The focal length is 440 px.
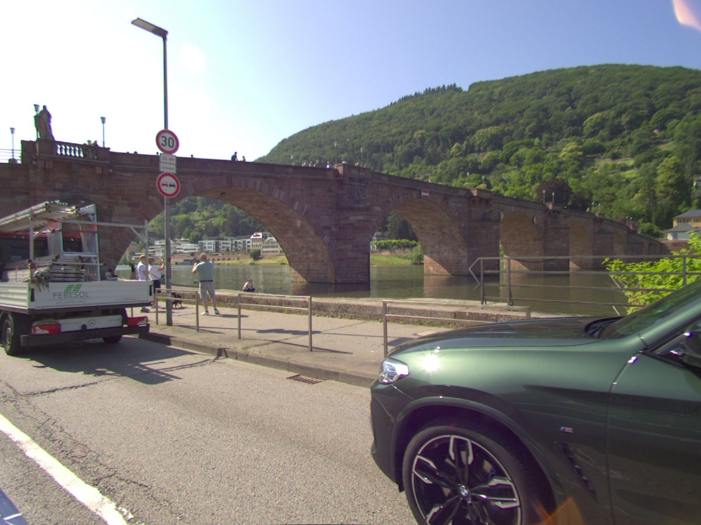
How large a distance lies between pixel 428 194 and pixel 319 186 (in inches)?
755

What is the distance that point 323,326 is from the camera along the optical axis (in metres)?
9.68

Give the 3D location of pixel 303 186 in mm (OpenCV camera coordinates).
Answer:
(-4839, -7549, 44295)

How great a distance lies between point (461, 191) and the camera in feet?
214

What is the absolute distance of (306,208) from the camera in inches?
1752

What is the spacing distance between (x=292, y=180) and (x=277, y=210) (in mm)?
3608

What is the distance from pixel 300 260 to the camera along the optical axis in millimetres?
50656

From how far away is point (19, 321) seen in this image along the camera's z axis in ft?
23.4

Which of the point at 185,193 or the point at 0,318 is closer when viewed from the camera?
the point at 0,318

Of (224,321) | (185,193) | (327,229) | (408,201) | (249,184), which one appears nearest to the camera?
(224,321)

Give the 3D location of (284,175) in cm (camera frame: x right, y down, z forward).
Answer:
(-652, -829, 4252)

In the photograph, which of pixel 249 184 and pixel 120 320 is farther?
pixel 249 184

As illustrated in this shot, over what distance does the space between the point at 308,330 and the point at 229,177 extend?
3179 centimetres

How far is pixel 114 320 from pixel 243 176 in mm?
33185

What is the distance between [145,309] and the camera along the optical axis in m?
7.86

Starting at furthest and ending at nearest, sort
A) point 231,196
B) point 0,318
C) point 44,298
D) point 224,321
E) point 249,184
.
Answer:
1. point 231,196
2. point 249,184
3. point 224,321
4. point 0,318
5. point 44,298

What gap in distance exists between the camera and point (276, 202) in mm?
42565

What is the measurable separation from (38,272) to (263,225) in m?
43.0

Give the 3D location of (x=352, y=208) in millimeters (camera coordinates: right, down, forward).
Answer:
(108, -5653, 47212)

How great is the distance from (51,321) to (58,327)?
1.66ft

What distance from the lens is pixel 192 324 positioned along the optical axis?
423 inches

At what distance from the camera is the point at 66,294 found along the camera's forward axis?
6758mm

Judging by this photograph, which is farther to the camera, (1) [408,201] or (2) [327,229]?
(1) [408,201]
